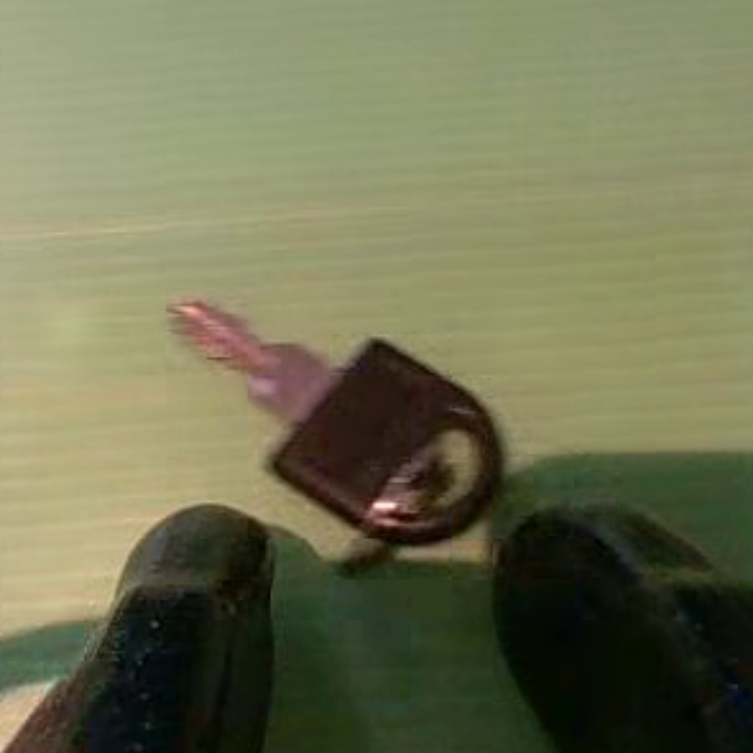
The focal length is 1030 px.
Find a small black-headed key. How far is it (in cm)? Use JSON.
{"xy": [381, 432], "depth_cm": 11.4}
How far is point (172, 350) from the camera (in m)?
0.122
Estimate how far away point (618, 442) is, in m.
0.115
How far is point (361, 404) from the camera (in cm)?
11.6
